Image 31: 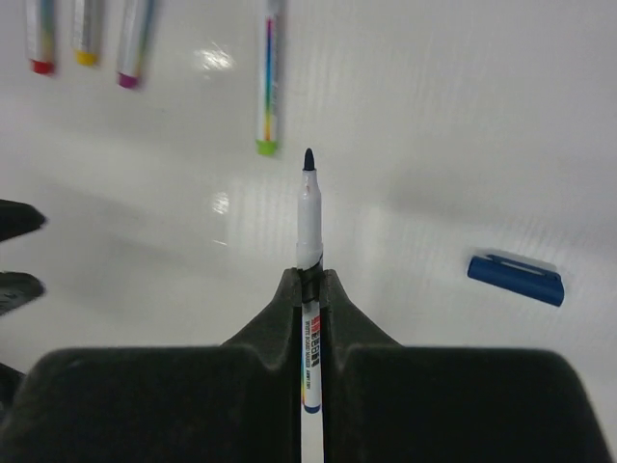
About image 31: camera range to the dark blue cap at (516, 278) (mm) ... 172
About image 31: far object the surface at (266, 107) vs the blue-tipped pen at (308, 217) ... surface at (266, 107)
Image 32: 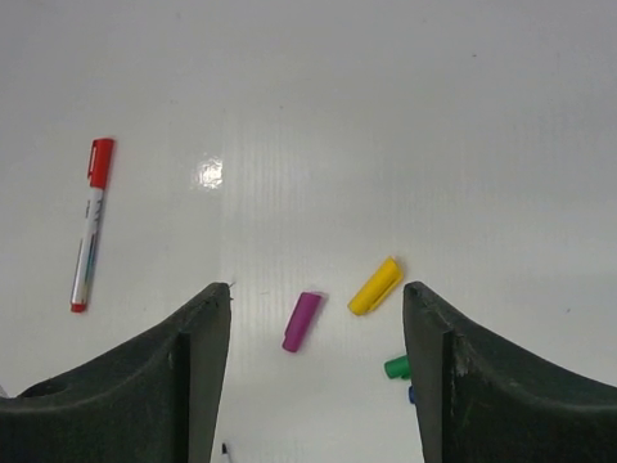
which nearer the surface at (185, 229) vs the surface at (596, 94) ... surface at (596, 94)
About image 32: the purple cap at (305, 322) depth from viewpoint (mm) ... 327
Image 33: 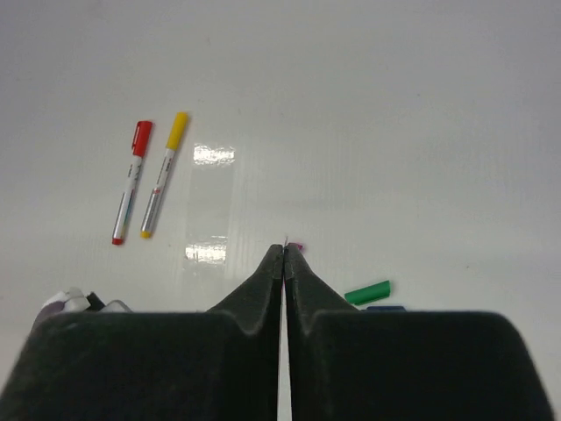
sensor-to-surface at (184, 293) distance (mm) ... 356
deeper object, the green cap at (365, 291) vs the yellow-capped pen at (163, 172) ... yellow-capped pen
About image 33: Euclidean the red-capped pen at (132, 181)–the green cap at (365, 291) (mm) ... 272
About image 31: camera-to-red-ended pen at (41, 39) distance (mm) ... 216
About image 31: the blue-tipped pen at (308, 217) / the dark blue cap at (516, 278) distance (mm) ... 106
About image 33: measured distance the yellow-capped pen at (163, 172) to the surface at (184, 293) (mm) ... 131
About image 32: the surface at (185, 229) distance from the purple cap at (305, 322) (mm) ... 119
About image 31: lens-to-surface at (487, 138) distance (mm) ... 163
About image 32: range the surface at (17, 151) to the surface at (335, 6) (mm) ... 312
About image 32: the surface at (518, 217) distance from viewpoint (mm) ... 292
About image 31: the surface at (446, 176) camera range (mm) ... 174
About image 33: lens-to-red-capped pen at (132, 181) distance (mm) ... 378
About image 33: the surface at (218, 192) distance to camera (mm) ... 360
